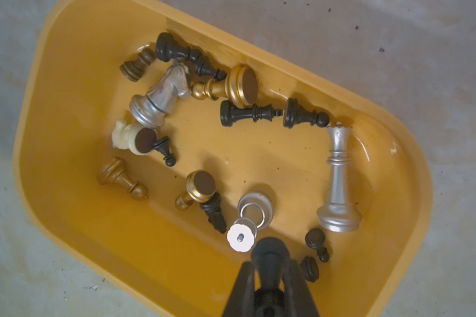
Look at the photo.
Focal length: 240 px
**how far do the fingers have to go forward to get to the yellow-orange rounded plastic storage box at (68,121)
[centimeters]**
About 10.0 cm

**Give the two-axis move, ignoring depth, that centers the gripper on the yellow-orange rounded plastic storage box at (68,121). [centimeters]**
Left: 15.3 cm / up: 0.7 cm

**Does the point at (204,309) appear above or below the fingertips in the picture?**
Below

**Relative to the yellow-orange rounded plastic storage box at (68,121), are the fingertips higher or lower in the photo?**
Lower

